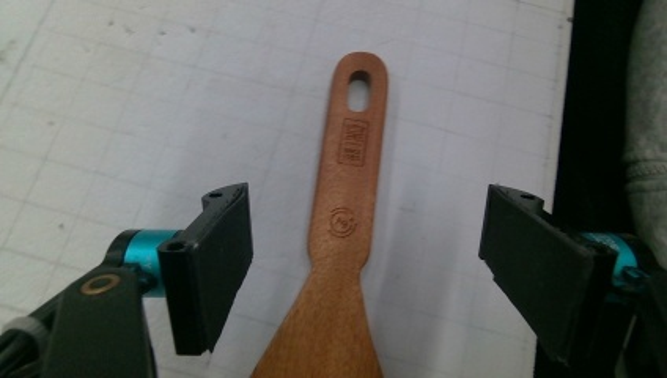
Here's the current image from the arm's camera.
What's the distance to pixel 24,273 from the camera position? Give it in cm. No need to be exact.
approximately 14 centimeters
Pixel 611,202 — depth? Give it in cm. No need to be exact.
approximately 20 centimeters
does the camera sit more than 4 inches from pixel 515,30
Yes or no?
yes
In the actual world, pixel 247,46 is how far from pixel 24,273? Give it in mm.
approximately 133 millimeters
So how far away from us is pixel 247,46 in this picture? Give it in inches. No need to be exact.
approximately 6 inches
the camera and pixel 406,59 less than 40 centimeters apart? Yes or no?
yes
